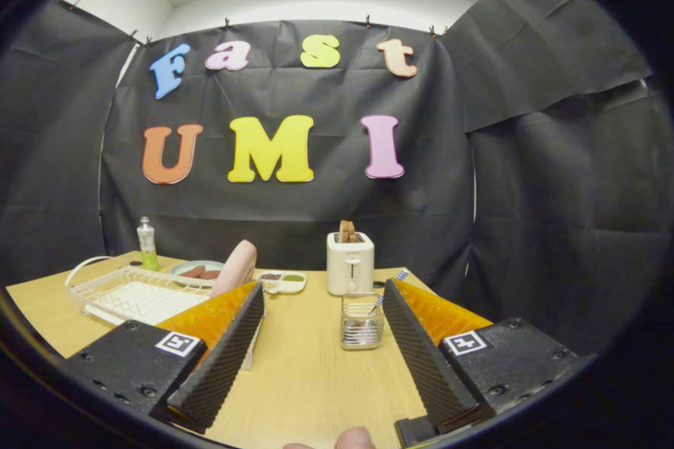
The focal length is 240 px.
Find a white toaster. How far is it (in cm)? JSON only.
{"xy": [350, 257], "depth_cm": 58.6}
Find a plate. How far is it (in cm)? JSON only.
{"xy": [210, 264], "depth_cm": 75.3}
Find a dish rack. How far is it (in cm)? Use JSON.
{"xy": [141, 294], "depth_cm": 40.5}
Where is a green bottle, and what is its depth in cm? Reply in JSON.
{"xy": [147, 234], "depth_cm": 60.4}
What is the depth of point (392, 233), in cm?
95.6
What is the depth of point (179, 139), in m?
0.899
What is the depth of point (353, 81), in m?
1.004
